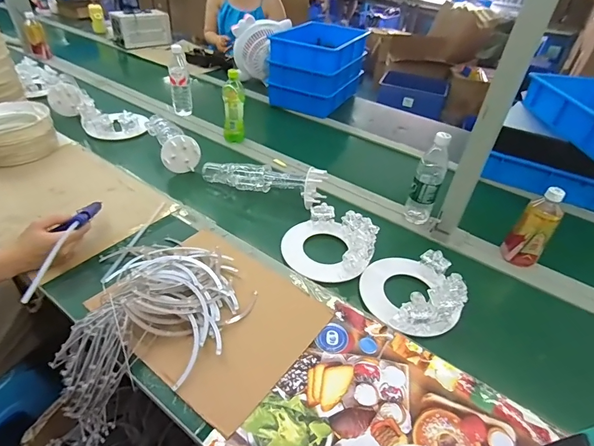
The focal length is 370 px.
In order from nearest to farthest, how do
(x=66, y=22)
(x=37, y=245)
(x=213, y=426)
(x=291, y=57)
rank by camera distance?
(x=213, y=426)
(x=37, y=245)
(x=291, y=57)
(x=66, y=22)

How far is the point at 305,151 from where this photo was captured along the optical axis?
1.543 m

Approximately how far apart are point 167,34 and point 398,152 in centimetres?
134.4

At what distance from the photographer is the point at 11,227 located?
76.1 cm

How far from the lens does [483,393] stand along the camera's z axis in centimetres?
58.0

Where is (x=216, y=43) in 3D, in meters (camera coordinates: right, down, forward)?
(-0.434, -0.971, 1.977)

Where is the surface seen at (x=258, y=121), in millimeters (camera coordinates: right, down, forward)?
(-159, -426, 1532)

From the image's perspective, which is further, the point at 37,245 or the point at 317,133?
the point at 317,133

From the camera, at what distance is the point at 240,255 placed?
0.762 meters

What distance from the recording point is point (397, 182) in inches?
55.33

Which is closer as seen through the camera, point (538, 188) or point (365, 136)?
point (538, 188)

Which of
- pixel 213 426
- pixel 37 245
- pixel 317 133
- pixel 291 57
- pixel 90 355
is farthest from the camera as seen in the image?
pixel 317 133

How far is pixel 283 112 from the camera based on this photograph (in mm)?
1469

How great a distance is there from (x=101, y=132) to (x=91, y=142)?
0.046m

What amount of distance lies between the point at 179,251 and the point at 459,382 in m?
0.551

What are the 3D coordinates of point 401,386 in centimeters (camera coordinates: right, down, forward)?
(16.4, 25.7, 57.6)

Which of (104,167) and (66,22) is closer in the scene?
(104,167)

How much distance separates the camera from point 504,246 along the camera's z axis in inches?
33.27

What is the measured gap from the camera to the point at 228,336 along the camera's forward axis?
0.613m

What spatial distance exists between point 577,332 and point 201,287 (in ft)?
2.722

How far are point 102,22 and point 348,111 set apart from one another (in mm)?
1471

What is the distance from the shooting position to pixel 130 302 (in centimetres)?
58.3

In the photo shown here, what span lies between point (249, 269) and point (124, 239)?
0.280 metres
